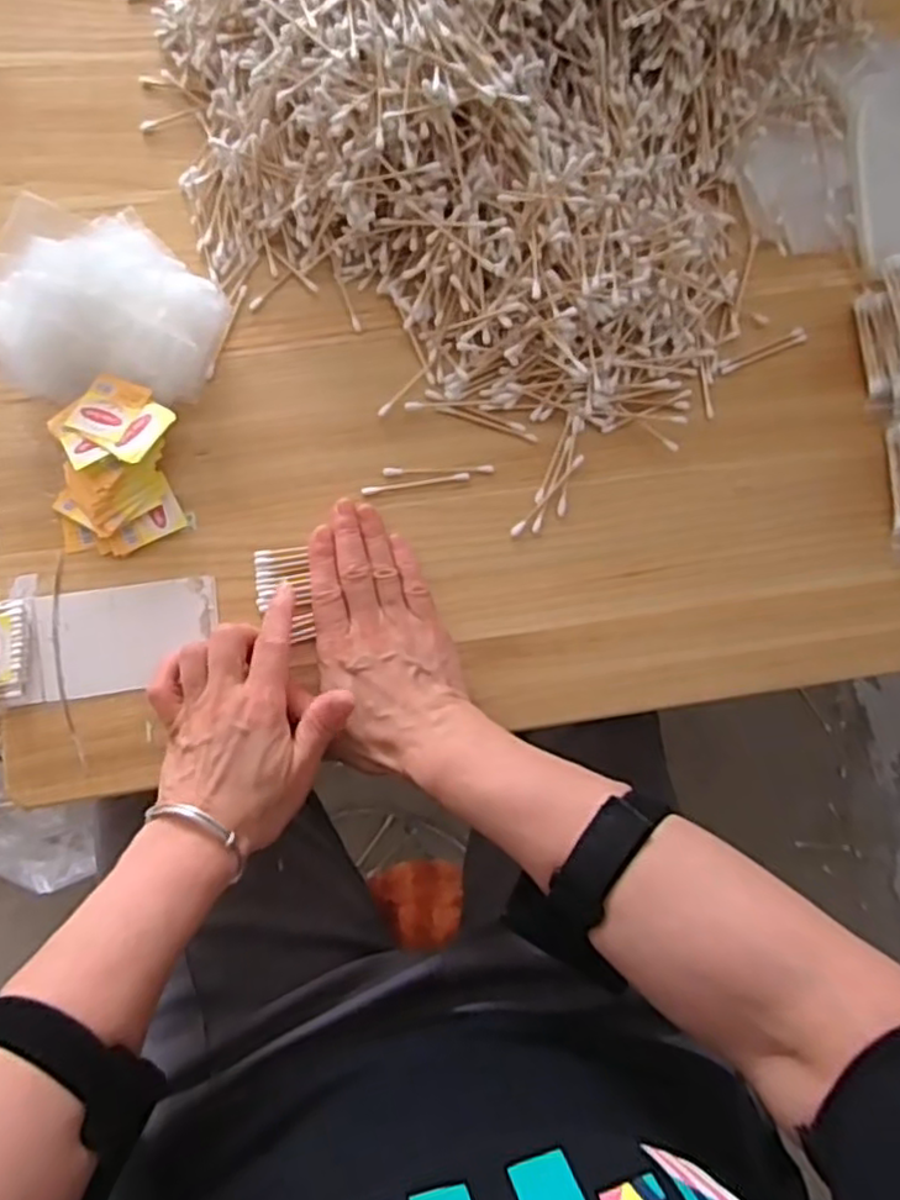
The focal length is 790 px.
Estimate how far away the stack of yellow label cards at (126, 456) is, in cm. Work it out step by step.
Opposite edges: (116, 378), (116, 557)
True size ≈ 10.6 cm
Size in the image = 557 - 378 = 179 px
Distance = focal length · true size / size in the image = 790 · 10.6 / 179 = 46.8 cm
